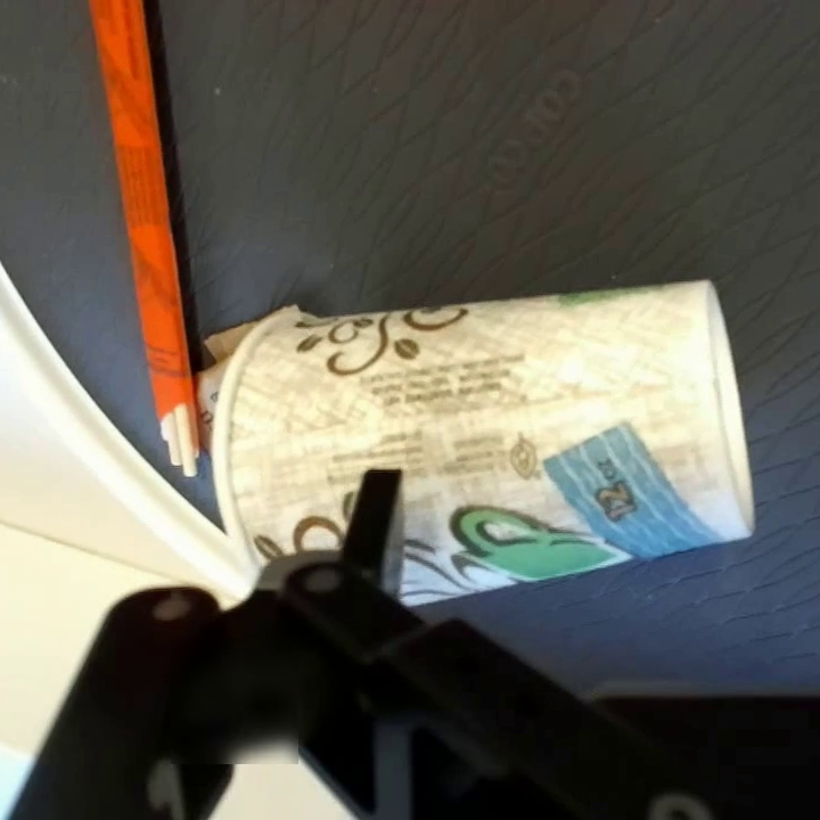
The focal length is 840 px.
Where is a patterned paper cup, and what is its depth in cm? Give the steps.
Position in the image: (546, 406)
Edge pixels: (216, 465), (743, 430)
Span in pixels = sqrt((743 - 216)**2 + (465 - 430)**2) = 528 px
True span ~ 11.6 cm
Depth = focal length * true span / span in pixels = 840 * 11.6 / 528 = 18.5 cm
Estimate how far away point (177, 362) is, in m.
0.28
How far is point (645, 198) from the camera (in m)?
0.21
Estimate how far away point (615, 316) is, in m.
0.18
